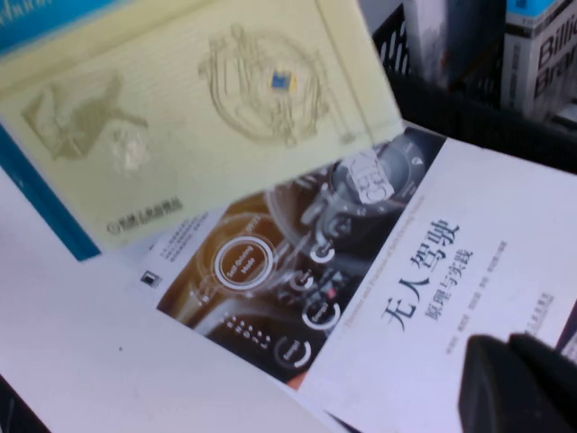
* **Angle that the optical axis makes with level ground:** 56 deg
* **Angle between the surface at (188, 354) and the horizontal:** 0 deg
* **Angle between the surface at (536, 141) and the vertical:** 5 deg
